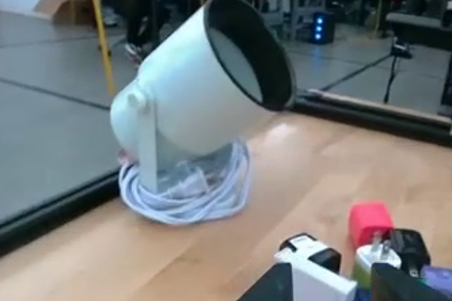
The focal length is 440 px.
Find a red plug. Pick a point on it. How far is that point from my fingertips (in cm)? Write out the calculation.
Where the fingertips would meet: at (329, 278), depth ≈ 11.0 cm
Red plug: at (371, 221), depth ≈ 38.4 cm
Forward = object depth − fingertip depth = 38.4 − 11.0 = 27.4 cm
Right of the fingertips ≈ 6.2 cm
Down from the fingertips ≈ -0.1 cm
Distance = √(forward² + right² + down²) = √(27.4² + 6.2² + (-0.1)²) = 28.1 cm
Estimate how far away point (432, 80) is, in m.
4.344
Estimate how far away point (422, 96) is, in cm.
381.6
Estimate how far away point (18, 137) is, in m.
2.673
